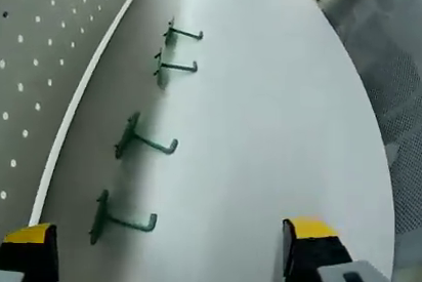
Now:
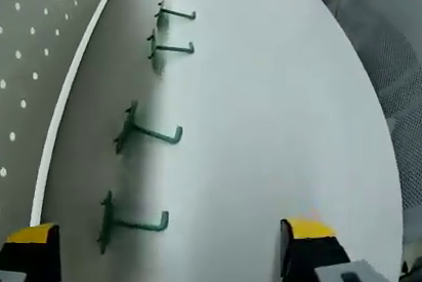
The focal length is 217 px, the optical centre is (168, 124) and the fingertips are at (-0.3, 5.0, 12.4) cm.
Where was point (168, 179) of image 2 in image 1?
[160, 185]
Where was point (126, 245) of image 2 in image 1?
[116, 241]
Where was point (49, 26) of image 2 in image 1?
[65, 38]
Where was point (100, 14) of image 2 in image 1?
[114, 31]
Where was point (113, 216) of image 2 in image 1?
[106, 212]
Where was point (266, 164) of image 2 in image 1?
[256, 178]
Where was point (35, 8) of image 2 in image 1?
[52, 21]
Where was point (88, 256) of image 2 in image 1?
[79, 246]
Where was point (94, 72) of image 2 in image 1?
[104, 84]
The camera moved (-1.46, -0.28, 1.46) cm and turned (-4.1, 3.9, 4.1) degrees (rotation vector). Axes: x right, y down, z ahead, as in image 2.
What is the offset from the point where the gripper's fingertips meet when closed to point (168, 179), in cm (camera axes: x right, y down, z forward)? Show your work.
Same point in image 1: (160, 185)
Lens distortion: small
Without the rotation = (160, 185) rotated by (4.1, -3.9, -4.1) degrees = (149, 170)
Disparity in x = 149 - 168 = -19 px
Pixels from centre = 149 - 168 = -19 px
Depth = (focal length * move right - pixels from centre * move ahead) / disparity = (217 * (-1.46) - (-19) * 1.46) / (-19) = (-316.82 - (-27.74)) / (-19) = -289.08 / (-19) = 15.2 cm
Right of the camera = (x - centre x) * depth / focal length = (168 - 168) * 15.2 / 217 = 0.0 cm
Down from the camera = (y - centre y) * depth / focal length = (179 - 124) * 15.2 / 217 = 3.9 cm
Offset = (right, down, depth) - fingertips = (0.0, 3.9, 15.2) - (-0.3, 5.0, 12.4) = (0.3, -1.1, 2.8) cm
Is that point where the fingertips would close? no
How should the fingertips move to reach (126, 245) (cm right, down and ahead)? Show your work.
Same point in image 1: (116, 241)
Lens distortion: too large to triangulate
Estimated depth ≈ 13.3 cm
Right of the camera ≈ -2.9 cm
Down from the camera ≈ 8.5 cm
Offset = (right, down, depth) - fingertips = (-2.9, 8.5, 13.3) - (-0.3, 5.0, 12.4) = (-2.6, 3.5, 0.9) cm
Is that point where the fingertips would close? no
